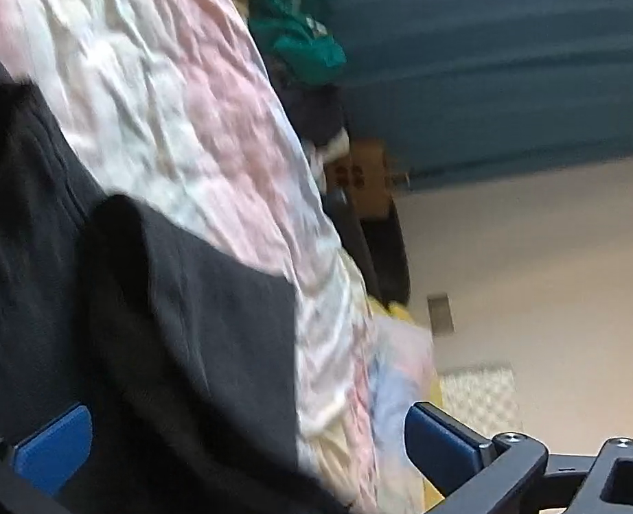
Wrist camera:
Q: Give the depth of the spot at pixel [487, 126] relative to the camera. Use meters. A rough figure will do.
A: ~2.1m.
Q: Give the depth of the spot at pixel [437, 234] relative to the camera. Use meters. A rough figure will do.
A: ~2.2m.
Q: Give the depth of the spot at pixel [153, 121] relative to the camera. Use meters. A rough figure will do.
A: ~0.4m.
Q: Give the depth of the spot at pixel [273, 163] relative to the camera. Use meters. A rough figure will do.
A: ~0.7m.
